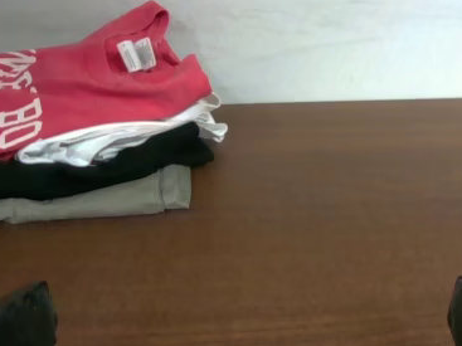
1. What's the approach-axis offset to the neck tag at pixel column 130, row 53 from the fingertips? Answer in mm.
376 millimeters.
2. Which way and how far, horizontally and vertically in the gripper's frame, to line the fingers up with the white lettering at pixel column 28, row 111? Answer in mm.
Left 219 millimeters, then down 62 millimeters.
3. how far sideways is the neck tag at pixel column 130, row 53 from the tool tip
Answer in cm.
Left 13.7 centimeters.
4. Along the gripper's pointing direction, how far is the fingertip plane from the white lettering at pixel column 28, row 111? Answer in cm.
29.9 centimeters.
